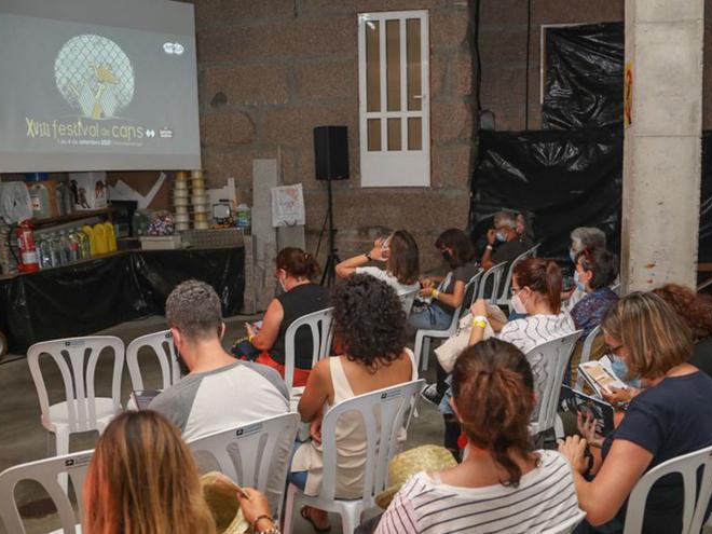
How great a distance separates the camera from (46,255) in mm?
6768

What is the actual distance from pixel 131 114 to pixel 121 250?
124 cm

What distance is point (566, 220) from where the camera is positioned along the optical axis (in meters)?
7.51

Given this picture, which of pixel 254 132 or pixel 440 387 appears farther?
pixel 254 132

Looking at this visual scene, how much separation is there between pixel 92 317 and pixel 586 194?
14.6 ft

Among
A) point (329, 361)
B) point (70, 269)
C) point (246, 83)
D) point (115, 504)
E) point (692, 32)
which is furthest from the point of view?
point (246, 83)

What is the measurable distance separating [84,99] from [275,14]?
6.26 feet

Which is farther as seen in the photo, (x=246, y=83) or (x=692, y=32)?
(x=246, y=83)

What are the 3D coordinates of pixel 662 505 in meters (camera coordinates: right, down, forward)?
(0.83, 0.65, 2.21)

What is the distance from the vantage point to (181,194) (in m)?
8.03

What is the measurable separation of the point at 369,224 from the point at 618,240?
2.30 meters

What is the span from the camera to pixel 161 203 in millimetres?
8388

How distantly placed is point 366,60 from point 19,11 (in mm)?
2901

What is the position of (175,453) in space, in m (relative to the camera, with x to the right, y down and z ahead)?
(-0.34, 0.36, 1.60)

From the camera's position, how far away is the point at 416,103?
295 inches

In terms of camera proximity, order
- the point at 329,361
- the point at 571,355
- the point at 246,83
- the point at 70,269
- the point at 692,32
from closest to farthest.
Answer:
the point at 329,361
the point at 571,355
the point at 692,32
the point at 70,269
the point at 246,83

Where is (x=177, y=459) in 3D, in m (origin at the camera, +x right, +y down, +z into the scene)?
(-0.34, 0.37, 1.60)

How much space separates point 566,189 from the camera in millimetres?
7468

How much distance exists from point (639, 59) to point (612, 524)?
2947mm

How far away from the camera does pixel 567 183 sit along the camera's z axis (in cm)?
746

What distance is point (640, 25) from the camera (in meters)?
4.38

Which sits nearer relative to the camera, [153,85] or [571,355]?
[571,355]

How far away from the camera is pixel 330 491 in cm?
274
